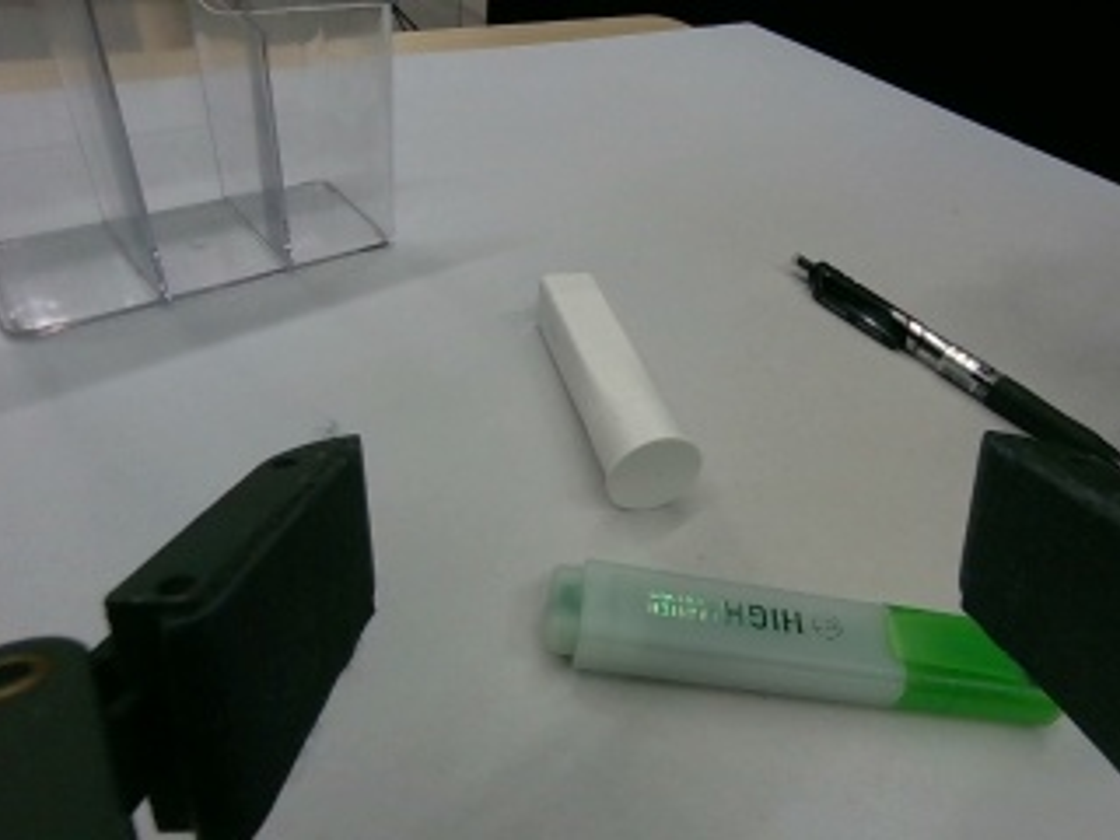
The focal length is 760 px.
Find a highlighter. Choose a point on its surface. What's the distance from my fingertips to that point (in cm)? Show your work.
Where the fingertips would meet: pixel (673, 471), depth ≈ 11.4 cm
Highlighter: pixel (778, 638), depth ≈ 17.1 cm
Forward = object depth − fingertip depth = 17.1 − 11.4 = 5.7 cm
Right of the fingertips ≈ 2.9 cm
Down from the fingertips ≈ 4.2 cm
Distance = √(forward² + right² + down²) = √(5.7² + 2.9² + 4.2²) = 7.7 cm
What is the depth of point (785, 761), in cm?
16.5
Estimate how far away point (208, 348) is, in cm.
23.1
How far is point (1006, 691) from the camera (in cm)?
17.3
